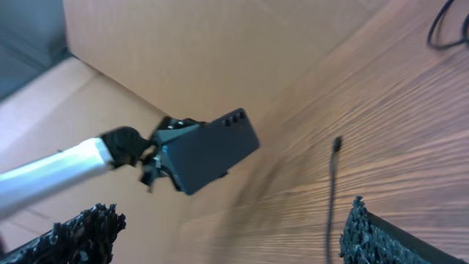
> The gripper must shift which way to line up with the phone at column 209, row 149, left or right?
left
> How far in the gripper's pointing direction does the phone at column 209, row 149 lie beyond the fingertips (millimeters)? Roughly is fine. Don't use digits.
two hundred twenty-nine millimetres
